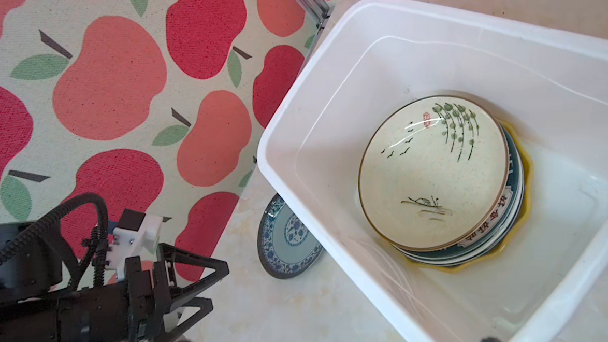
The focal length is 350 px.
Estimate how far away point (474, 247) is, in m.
0.357
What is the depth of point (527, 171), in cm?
37.8
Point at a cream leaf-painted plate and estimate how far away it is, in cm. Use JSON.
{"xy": [420, 170], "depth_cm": 43.1}
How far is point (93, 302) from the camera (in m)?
0.337
